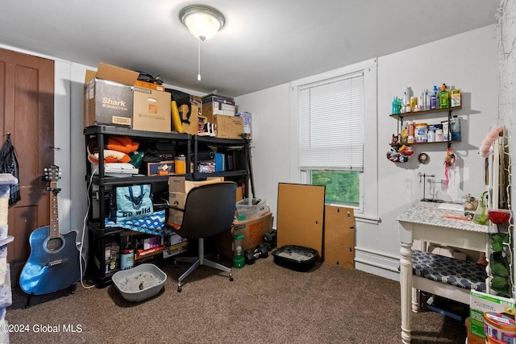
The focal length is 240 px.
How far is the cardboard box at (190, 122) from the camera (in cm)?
291.8
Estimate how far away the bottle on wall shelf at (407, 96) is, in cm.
227.7
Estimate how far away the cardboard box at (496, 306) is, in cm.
119.9
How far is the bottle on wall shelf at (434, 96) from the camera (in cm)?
211.3
